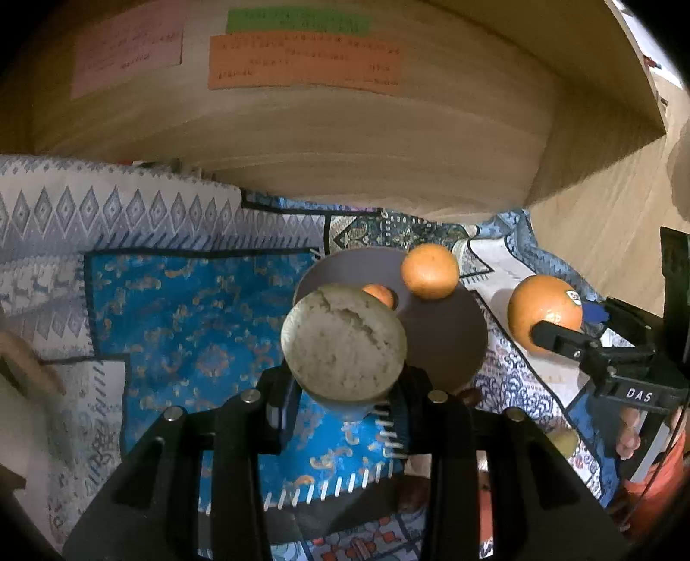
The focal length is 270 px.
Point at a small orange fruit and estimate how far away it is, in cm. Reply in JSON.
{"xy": [430, 269], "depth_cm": 25.7}
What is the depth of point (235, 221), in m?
0.219
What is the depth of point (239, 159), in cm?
25.2
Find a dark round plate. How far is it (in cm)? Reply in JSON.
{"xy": [446, 332], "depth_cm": 25.2}
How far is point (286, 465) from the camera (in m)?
0.150
